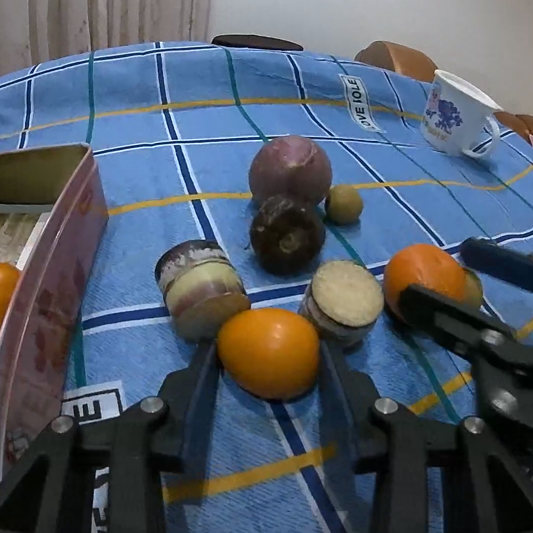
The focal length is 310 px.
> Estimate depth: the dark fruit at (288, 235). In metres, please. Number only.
0.150
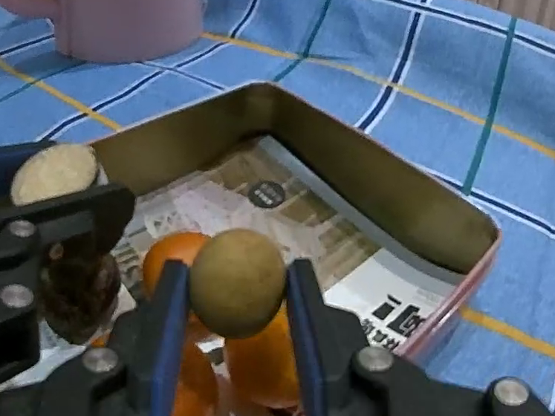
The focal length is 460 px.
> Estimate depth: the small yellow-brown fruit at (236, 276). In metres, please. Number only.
0.108
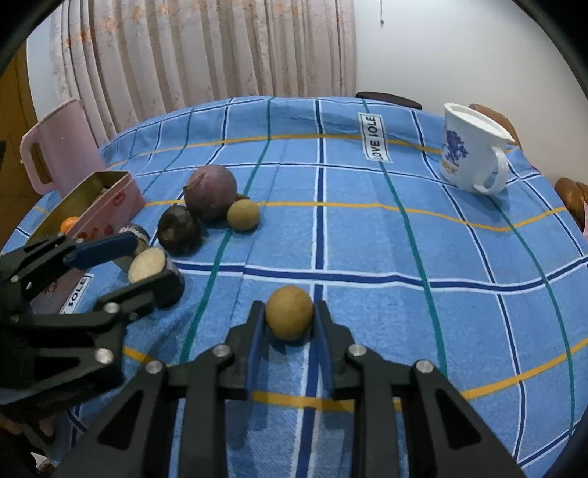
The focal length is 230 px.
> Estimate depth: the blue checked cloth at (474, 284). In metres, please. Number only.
0.128
